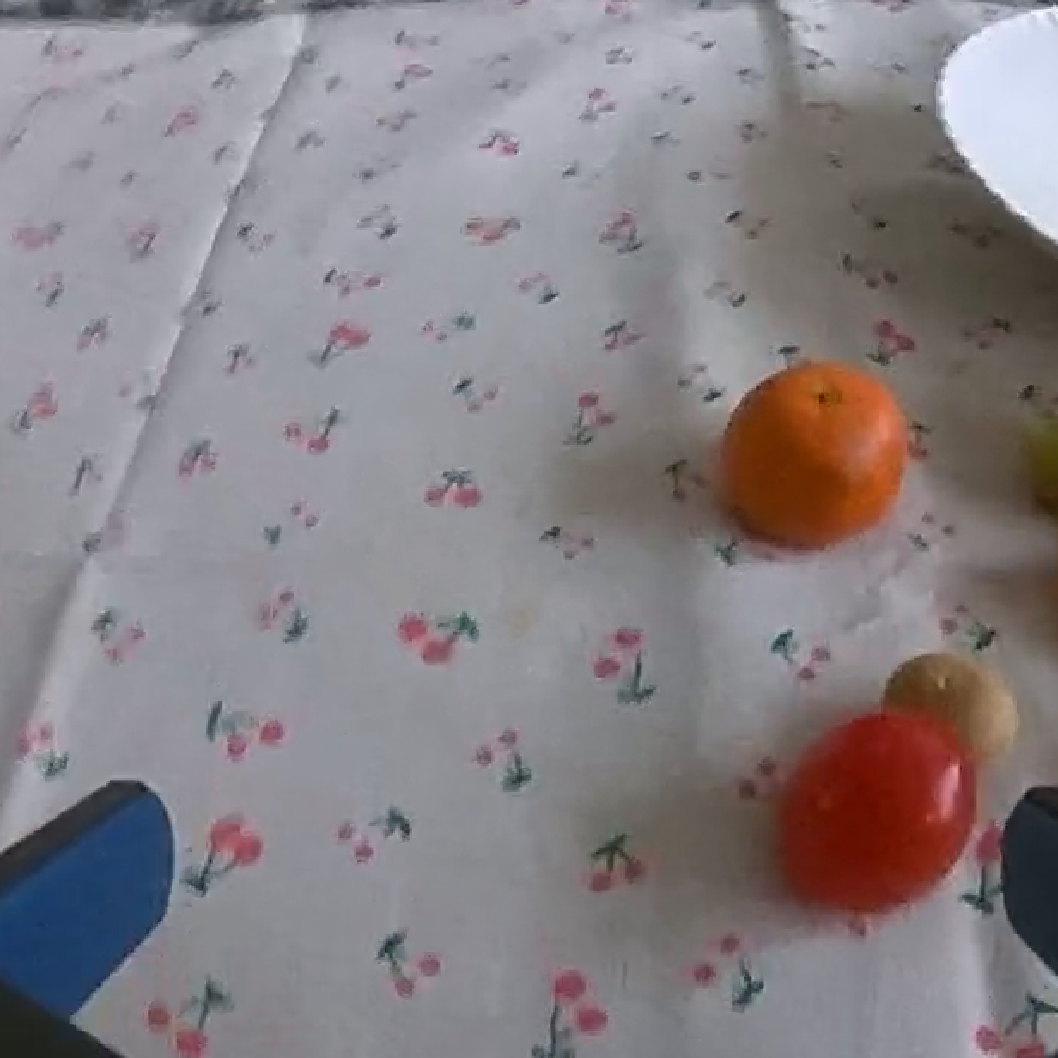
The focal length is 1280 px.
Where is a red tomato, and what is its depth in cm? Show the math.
Pixel: (876, 809)
Edge pixels: (876, 711), (876, 911)
Span in pixels = 911 - 711 = 200 px
Real span ≈ 3.7 cm
Distance = focal length * real span / span in pixels = 1280 * 3.7 / 200 = 23.7 cm
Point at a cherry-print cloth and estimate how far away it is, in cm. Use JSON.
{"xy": [237, 421], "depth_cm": 32.9}
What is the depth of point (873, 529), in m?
0.30
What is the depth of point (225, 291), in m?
0.37
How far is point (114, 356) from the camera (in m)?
0.35
